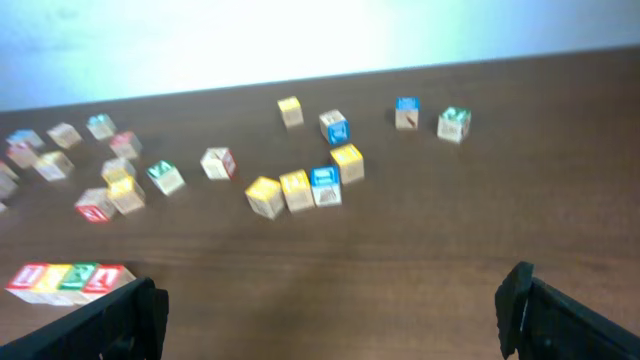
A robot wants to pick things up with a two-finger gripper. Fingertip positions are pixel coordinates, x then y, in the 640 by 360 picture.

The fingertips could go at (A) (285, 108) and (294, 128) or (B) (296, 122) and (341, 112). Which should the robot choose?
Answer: A

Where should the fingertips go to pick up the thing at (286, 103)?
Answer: [[270, 124], [314, 116]]

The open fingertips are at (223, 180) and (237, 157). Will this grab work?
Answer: Yes

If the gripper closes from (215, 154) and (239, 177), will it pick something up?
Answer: Yes

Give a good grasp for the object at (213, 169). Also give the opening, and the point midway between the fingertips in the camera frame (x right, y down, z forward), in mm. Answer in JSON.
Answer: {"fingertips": [[192, 184], [248, 154]], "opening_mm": 88, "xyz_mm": [-133, -14, 451]}

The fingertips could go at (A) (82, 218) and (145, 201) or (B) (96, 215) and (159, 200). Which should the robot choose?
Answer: A

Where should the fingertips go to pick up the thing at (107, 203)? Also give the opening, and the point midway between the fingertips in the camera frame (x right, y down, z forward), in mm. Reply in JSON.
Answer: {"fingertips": [[94, 225], [143, 183]], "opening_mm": 81, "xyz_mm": [-262, 32, 430]}

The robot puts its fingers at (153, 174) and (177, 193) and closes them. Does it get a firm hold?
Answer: Yes

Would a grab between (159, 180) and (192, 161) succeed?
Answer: No

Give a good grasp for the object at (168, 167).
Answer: [[151, 192], [183, 171]]

